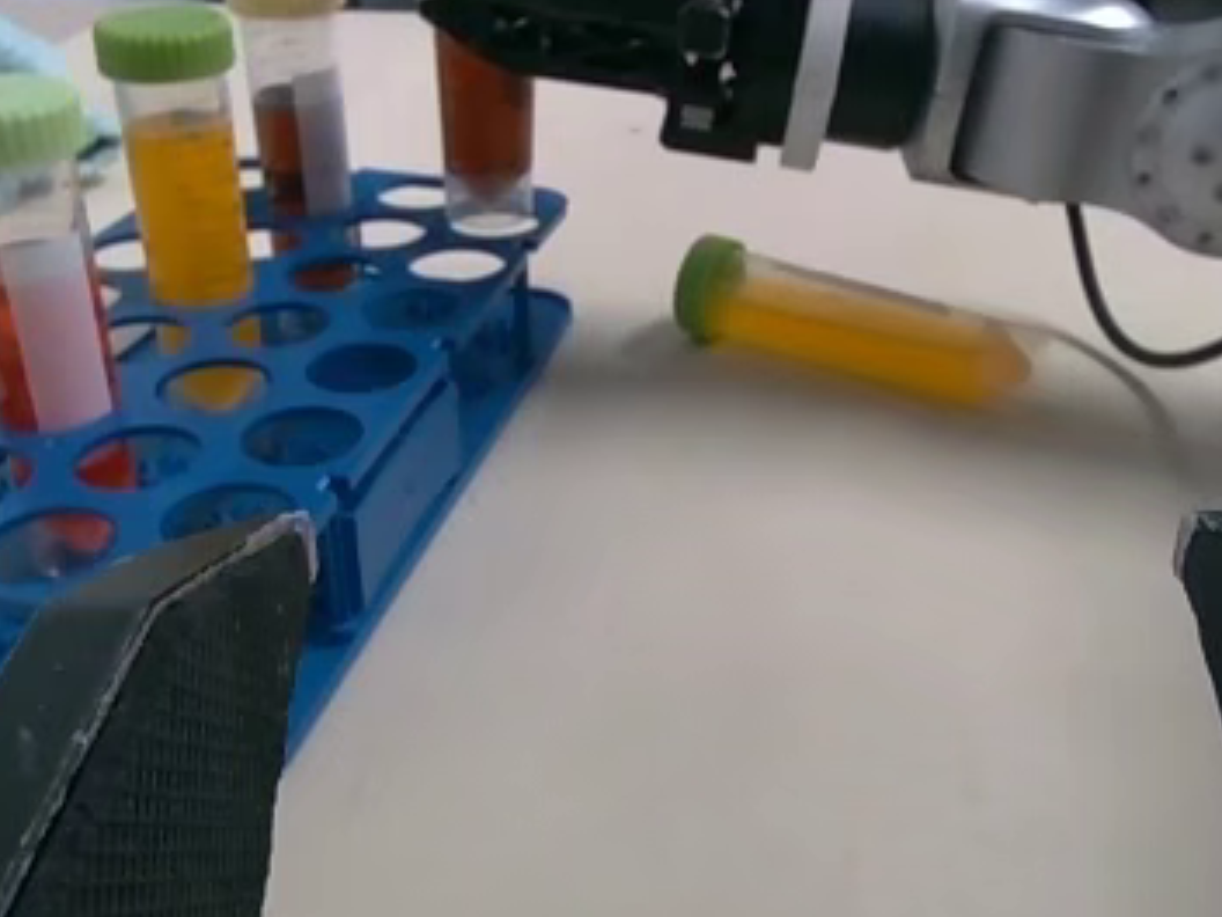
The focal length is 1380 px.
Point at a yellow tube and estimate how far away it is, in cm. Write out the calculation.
Position in the image: (748, 300)
Edge pixels: (680, 279), (1018, 383)
Apparent size = √((1018 − 680)² + (383 − 279)²) = 354 px
Physical size ≈ 10.9 cm
Distance from the camera = focal length × physical size / apparent size = 1380 × 10.9 / 354 = 42.5 cm
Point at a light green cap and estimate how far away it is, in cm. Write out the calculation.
Position in the image: (154, 39)
Edge pixels: (95, 43), (234, 43)
Apparent size = 234 − 95 = 139 px
Physical size ≈ 3.3 cm
Distance from the camera = focal length × physical size / apparent size = 1380 × 3.3 / 139 = 32.8 cm
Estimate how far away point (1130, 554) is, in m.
0.348
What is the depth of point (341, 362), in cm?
34.9
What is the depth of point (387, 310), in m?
0.377
